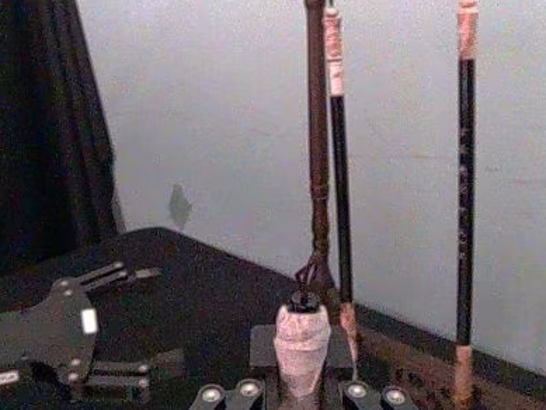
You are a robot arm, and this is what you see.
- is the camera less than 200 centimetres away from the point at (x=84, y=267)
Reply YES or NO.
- YES
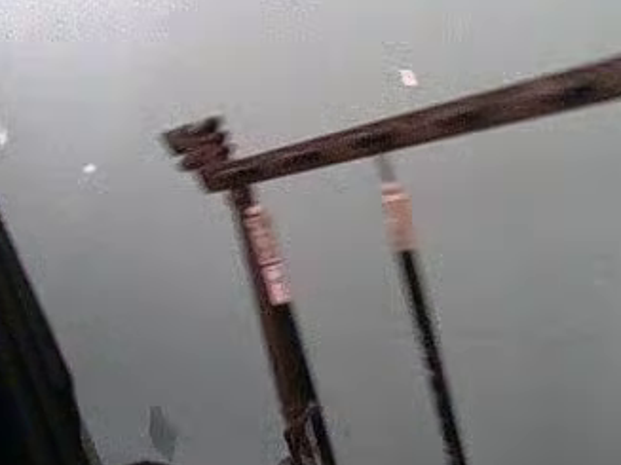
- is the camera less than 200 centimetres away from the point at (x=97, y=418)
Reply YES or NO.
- YES
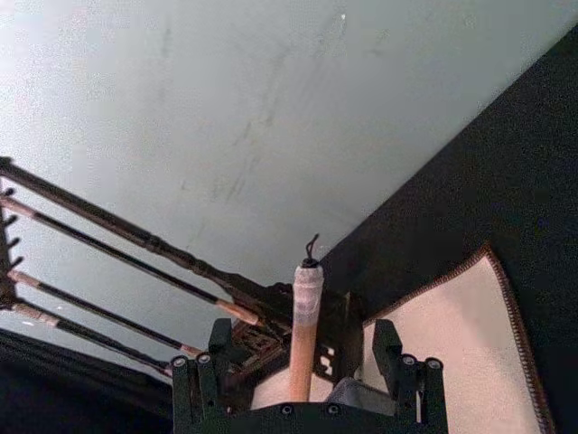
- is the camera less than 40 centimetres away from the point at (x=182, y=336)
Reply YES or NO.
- NO
